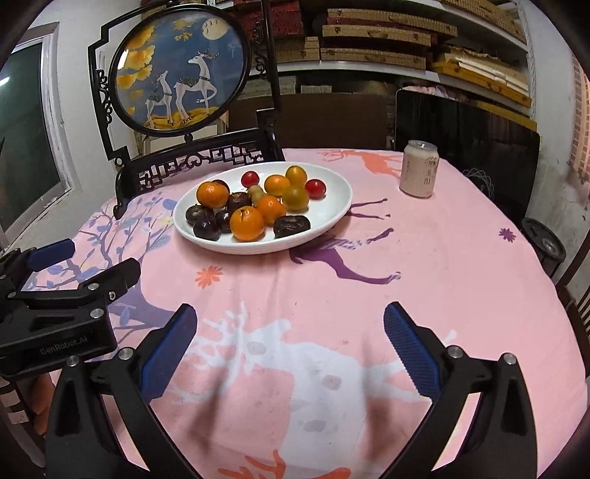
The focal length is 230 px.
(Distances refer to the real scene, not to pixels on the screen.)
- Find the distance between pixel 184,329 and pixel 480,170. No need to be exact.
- About 1310 mm
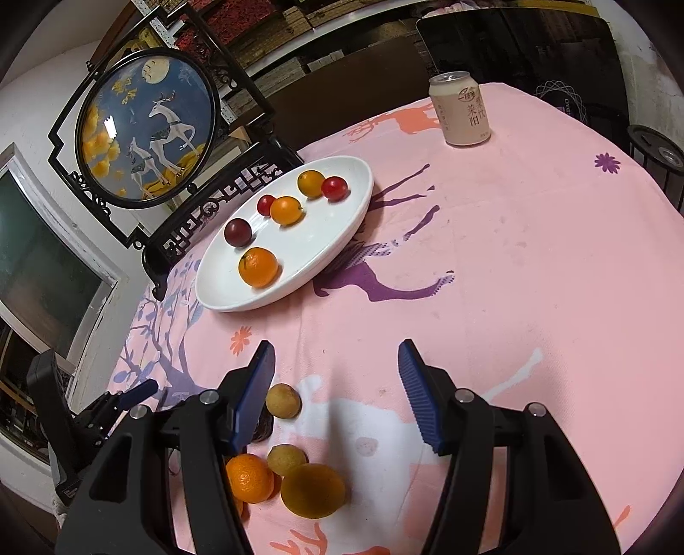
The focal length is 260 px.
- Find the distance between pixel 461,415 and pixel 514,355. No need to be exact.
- About 84 mm
